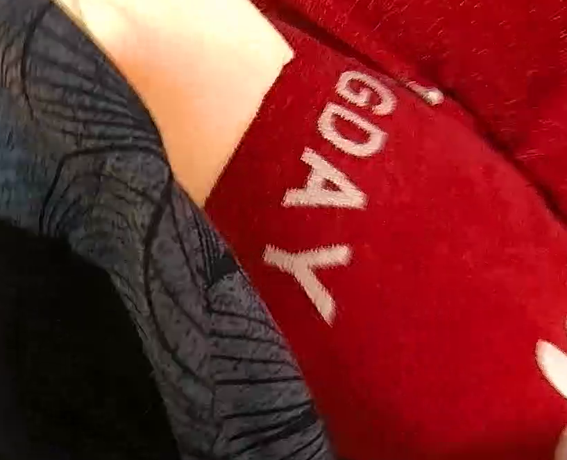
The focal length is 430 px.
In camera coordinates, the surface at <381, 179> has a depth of 0.210 meters.
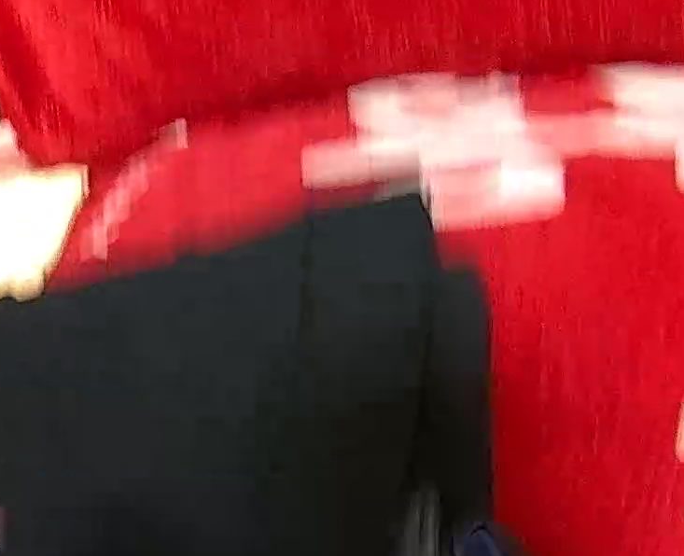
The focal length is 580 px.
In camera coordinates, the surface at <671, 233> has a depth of 0.254 meters.
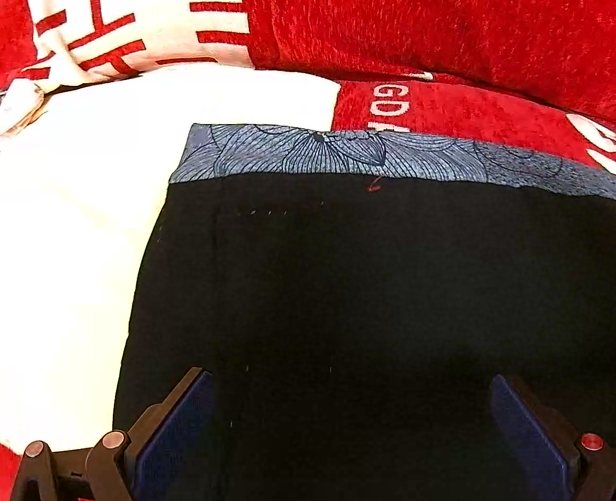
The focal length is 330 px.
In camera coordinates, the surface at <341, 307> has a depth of 0.147 meters.
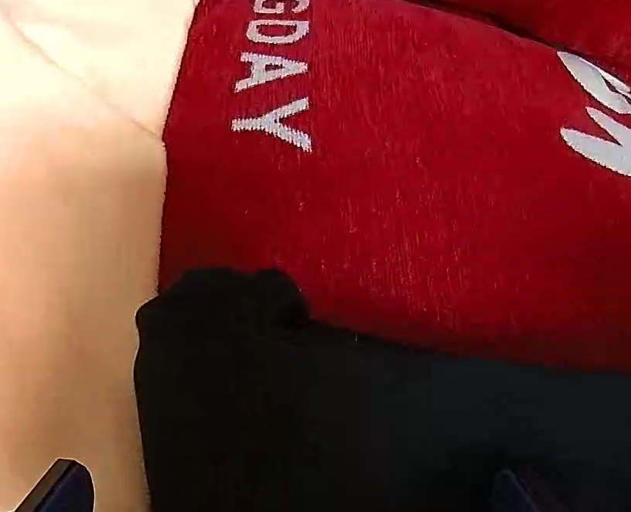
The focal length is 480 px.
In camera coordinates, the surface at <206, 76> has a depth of 0.211 meters.
